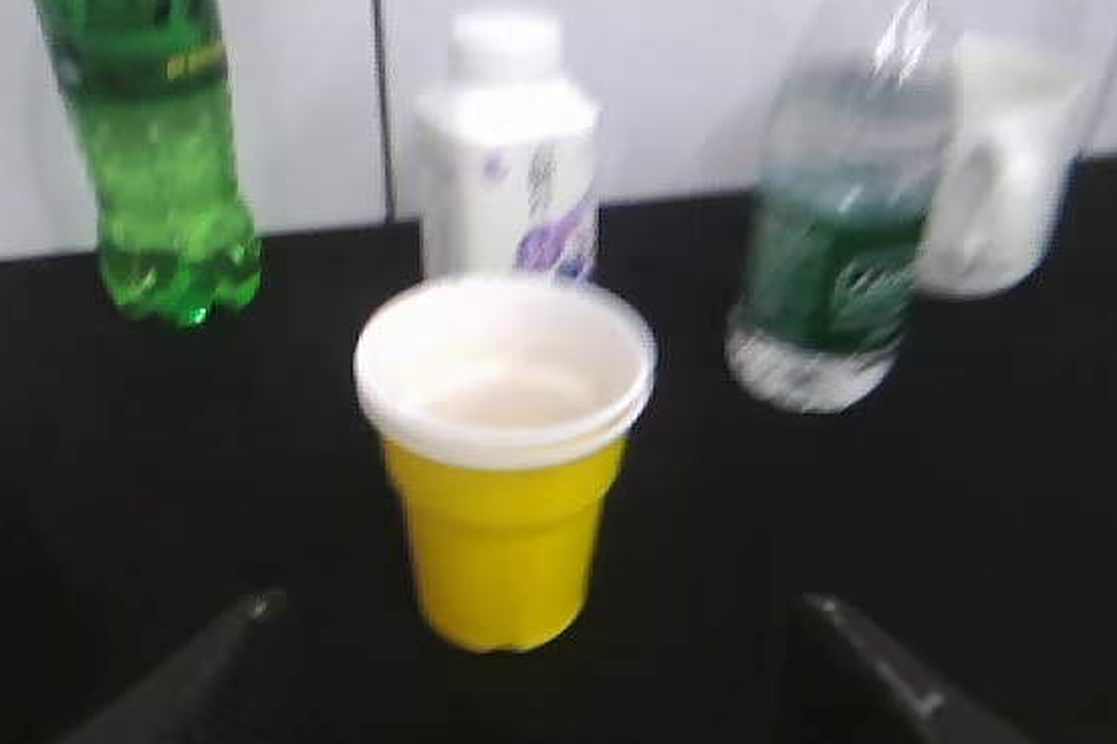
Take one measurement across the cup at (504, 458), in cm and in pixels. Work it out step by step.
Real size: about 10.1 cm
Opposite edges: (504, 275), (504, 650)
Size in the image = 650 - 275 = 375 px
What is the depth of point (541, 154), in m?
0.343
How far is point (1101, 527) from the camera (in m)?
0.311
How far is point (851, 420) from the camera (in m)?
0.354
